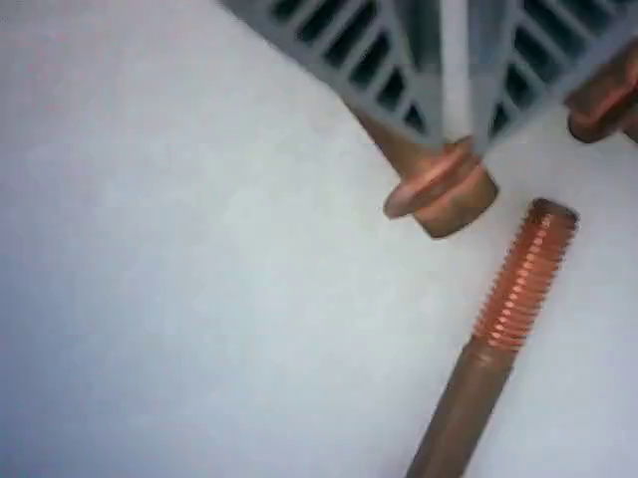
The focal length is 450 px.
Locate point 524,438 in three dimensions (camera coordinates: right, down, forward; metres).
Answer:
(0.071, 0.068, 0.149)

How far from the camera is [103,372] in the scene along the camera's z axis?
157mm

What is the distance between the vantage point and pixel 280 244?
171 mm

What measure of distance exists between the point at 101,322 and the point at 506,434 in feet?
0.473

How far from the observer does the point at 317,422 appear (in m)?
0.152

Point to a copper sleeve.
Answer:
(439, 193)

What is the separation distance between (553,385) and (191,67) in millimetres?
186

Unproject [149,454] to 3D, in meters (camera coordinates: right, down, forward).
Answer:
(-0.052, 0.073, 0.149)

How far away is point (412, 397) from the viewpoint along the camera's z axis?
15.4cm

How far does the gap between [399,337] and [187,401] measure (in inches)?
2.99

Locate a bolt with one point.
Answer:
(503, 319)

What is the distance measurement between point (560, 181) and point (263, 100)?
0.403 ft

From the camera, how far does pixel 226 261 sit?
169 millimetres

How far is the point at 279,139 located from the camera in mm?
184

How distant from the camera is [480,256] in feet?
0.553

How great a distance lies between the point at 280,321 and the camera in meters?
0.162
